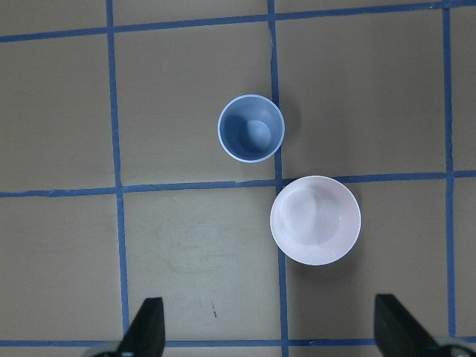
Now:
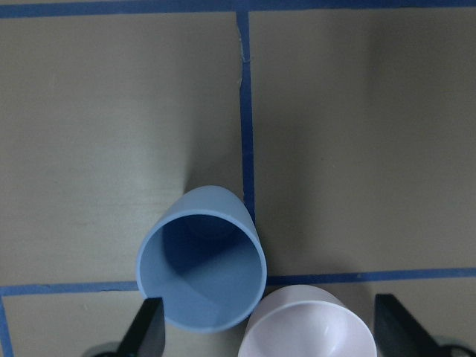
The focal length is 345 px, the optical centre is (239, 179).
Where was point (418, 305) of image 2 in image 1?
[393, 200]
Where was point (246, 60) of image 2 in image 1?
[273, 46]
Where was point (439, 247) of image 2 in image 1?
[402, 157]
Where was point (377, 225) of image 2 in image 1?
[358, 143]
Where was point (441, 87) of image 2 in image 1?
[389, 56]
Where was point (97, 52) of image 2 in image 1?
[192, 45]
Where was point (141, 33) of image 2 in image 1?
[216, 34]
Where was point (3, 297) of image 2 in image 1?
[123, 194]
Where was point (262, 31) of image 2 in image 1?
[282, 30]
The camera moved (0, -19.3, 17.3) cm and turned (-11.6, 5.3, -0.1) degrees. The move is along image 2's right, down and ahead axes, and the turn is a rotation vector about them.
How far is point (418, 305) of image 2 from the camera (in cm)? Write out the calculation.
Match in image 1: (393, 200)
Lens distortion: small
Without the rotation = (393, 200) rotated by (11.6, -5.3, 0.1) degrees = (357, 130)
Shift in y = 130 − 305 = -175 px
Pixels from centre = 130 − 179 = -49 px
Depth = (focal length × move down − pixels from centre × move ahead) / shift = (345 × (-19.3) − (-49) × 17.3) / (-175) = (-6658.5 − (-847.7)) / (-175) = -5810.8 / (-175) = 33.2 cm
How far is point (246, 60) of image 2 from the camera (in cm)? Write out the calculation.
Match in image 1: (273, 46)
Lens distortion: small
Without the rotation = (273, 46) rotated by (11.6, -5.3, 0.1) degrees = (243, -41)
Shift in y = -41 − 60 = -101 px
Pixels from centre = -41 − 179 = -220 px
Depth = (focal length × move down − pixels from centre × move ahead) / shift = (345 × (-19.3) − (-220) × 17.3) / (-101) = (-6658.5 − (-3806)) / (-101) = -2852.5 / (-101) = 28.2 cm
